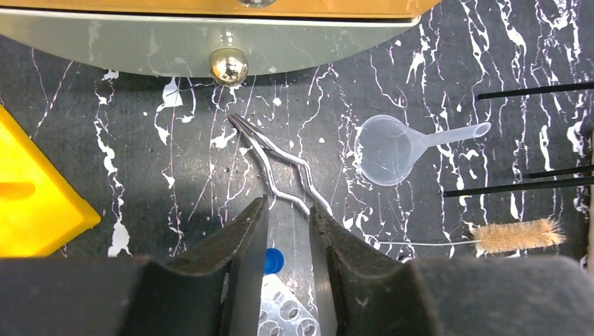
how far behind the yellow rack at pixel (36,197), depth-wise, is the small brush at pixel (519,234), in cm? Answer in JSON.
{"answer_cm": 10.9}
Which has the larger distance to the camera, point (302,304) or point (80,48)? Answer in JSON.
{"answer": "point (302,304)"}
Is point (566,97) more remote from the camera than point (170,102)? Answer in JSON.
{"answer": true}
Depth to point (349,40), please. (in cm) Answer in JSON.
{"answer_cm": 18.0}
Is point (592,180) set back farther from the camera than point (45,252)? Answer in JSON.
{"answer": true}
